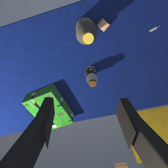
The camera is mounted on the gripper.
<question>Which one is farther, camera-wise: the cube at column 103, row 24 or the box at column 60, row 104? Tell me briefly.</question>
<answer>Farther: the box</answer>
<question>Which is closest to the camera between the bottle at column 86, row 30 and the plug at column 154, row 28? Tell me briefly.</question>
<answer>Should be the bottle.</answer>
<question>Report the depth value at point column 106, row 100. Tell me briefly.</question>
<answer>I'd estimate 0.716 metres.</answer>
